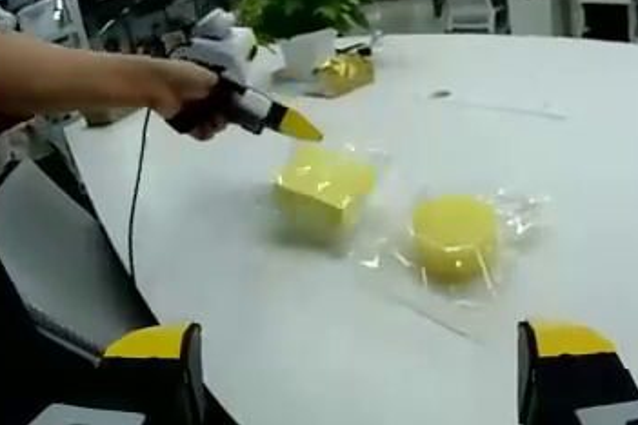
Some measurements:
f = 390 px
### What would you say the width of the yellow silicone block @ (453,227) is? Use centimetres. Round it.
7 cm

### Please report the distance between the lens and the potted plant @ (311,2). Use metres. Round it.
0.90 m

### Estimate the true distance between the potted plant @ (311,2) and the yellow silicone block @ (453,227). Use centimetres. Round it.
77 cm

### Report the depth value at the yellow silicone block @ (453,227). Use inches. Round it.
12 in

